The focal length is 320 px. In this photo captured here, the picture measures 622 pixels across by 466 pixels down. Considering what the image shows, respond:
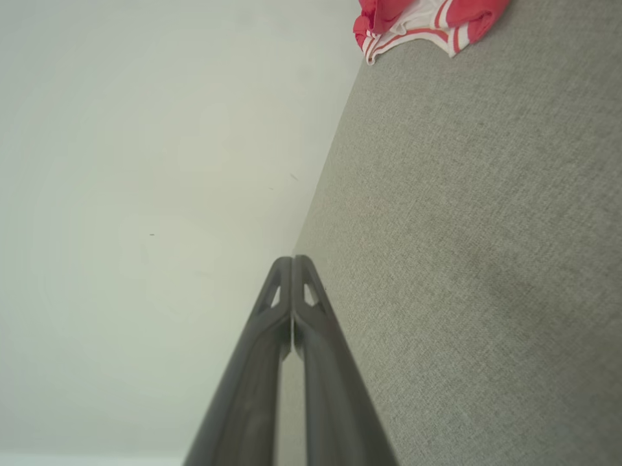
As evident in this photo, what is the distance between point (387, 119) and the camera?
305mm

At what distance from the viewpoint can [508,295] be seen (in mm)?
146

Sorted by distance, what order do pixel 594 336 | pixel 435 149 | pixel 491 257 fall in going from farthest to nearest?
pixel 435 149, pixel 491 257, pixel 594 336

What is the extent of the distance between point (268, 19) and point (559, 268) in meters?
0.534

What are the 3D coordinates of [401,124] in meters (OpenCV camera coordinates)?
(0.075, -0.091, 0.276)

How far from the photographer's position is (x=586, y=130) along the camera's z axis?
0.132 metres

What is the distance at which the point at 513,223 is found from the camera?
15.3cm

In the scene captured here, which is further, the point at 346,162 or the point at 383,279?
the point at 346,162

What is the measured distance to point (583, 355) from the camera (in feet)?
0.374

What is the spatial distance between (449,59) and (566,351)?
8.00 inches

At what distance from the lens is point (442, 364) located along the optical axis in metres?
0.171

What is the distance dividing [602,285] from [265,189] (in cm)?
54.3

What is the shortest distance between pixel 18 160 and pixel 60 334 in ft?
1.117

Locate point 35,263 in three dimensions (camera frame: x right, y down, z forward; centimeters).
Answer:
(-48.8, 5.2, 53.6)

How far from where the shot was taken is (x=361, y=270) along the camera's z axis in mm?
275

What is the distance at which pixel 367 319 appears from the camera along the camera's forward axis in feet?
0.811

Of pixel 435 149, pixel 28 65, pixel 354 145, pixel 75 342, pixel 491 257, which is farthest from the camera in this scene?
pixel 75 342

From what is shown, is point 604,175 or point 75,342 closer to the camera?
point 604,175

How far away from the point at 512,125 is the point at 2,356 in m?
0.882

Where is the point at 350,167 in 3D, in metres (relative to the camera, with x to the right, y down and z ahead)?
(0.044, -0.074, 0.367)

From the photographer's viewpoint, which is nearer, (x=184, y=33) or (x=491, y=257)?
(x=491, y=257)

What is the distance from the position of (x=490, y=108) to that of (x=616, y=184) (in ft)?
0.278

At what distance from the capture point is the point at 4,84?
0.434 meters
